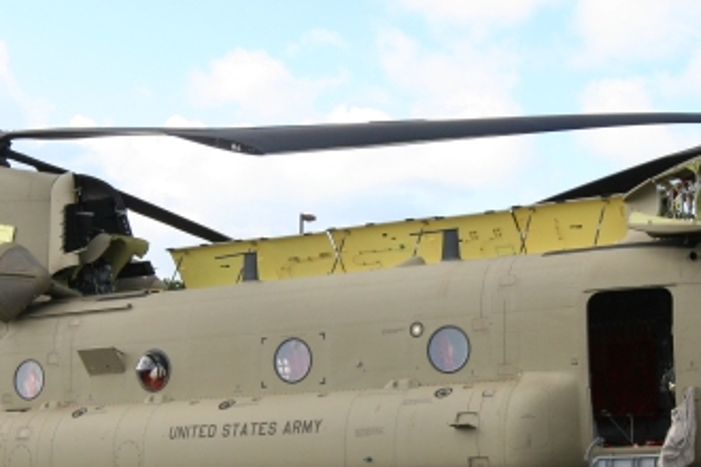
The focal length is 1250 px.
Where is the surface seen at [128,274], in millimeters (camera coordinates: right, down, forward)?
(-3664, 692, 20791)

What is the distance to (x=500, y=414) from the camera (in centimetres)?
1433

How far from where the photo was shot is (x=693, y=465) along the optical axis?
1416 cm

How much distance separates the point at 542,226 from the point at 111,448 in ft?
22.0

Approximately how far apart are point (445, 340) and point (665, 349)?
2.73 m

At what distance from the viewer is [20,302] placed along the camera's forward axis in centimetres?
1944

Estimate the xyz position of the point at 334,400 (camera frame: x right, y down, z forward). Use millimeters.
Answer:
(-203, 2119, 15829)

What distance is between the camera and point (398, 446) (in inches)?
585

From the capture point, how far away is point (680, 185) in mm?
14761

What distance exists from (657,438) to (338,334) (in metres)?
4.25

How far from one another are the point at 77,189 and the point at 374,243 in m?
5.43

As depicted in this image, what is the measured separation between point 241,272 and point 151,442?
302cm

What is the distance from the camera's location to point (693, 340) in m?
14.3

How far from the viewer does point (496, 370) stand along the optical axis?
1512 cm

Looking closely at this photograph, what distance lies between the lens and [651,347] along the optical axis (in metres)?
15.5

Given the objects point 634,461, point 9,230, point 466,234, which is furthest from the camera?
point 9,230

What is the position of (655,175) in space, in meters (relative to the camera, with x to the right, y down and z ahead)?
(3.65, -0.70, 15.04)

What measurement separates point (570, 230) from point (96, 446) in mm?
7221

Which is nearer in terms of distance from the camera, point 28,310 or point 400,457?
point 400,457

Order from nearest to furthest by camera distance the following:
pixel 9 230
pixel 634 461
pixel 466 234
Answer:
pixel 634 461
pixel 466 234
pixel 9 230

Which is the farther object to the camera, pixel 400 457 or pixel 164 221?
pixel 164 221

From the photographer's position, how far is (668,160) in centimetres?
1483

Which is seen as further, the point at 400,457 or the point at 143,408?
the point at 143,408
